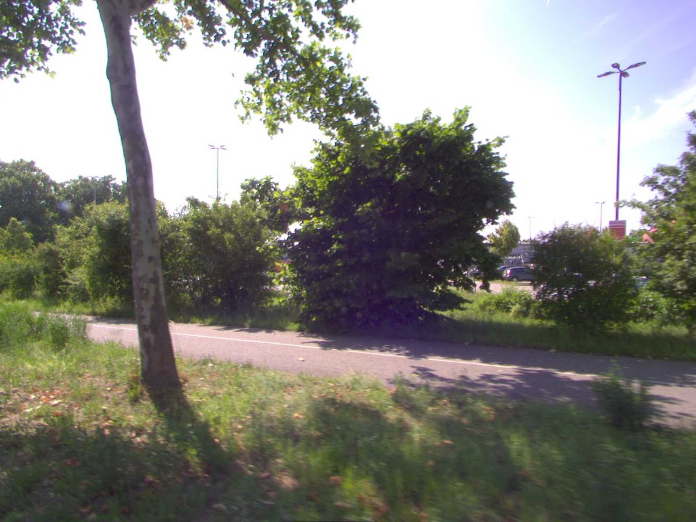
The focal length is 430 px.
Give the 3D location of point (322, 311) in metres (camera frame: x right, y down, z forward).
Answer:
(-0.63, 1.17, 10.24)

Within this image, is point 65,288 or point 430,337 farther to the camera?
point 65,288

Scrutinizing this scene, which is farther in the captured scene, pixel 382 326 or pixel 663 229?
pixel 382 326

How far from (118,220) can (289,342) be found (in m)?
9.93

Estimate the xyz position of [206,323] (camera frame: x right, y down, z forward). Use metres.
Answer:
(-4.17, 1.78, 12.38)

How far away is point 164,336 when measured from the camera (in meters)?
4.57

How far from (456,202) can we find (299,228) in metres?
4.30

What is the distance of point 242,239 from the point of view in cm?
1368

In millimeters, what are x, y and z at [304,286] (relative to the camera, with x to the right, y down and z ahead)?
(-1096, 598, 10588)

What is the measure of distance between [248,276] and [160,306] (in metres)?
8.58

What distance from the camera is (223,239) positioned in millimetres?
12960

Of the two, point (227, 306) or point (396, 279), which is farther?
point (227, 306)

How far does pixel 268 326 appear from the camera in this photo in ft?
37.0

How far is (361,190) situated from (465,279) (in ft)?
12.5

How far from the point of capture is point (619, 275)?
9240 mm

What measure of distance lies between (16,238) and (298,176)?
4131cm

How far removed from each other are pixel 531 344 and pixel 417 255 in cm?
291

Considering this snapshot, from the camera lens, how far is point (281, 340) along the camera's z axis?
9192 millimetres

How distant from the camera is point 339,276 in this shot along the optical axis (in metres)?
9.73

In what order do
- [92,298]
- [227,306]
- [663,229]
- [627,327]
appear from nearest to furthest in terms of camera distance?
[663,229] → [627,327] → [227,306] → [92,298]

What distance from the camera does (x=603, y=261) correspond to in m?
8.94

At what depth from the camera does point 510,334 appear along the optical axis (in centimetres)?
899

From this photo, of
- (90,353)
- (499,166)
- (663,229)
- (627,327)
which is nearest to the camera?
(90,353)
